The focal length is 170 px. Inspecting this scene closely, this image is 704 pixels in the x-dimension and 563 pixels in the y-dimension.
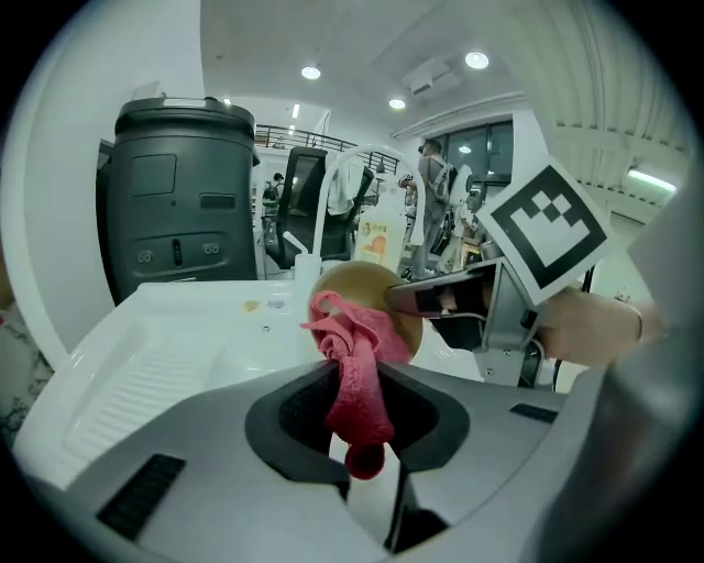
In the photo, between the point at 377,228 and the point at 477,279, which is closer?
the point at 477,279

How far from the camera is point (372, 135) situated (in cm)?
516.2

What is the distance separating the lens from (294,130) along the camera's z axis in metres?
4.07

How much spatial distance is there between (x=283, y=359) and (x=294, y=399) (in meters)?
0.23

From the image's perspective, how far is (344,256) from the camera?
3.536ft

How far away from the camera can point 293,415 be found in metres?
0.06

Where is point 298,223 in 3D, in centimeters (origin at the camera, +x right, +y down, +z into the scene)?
(-29.7, -31.0, 85.2)

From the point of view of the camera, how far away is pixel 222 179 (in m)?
0.42

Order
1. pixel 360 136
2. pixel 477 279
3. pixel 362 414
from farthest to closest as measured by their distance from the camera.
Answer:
pixel 360 136 → pixel 477 279 → pixel 362 414

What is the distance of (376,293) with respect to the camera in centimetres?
19.6

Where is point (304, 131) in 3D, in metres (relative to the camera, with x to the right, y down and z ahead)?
(-1.602, -4.876, 4.216)

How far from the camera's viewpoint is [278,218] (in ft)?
2.59

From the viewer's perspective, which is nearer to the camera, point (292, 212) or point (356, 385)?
point (356, 385)

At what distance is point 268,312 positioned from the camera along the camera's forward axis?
0.33m

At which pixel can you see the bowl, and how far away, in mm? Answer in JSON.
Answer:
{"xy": [362, 289], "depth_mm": 195}

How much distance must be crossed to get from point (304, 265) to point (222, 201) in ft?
1.39

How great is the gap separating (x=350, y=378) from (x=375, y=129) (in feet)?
25.59

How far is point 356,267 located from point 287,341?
0.700ft

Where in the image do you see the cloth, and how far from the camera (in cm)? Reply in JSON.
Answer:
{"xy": [355, 362], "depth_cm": 9.4}
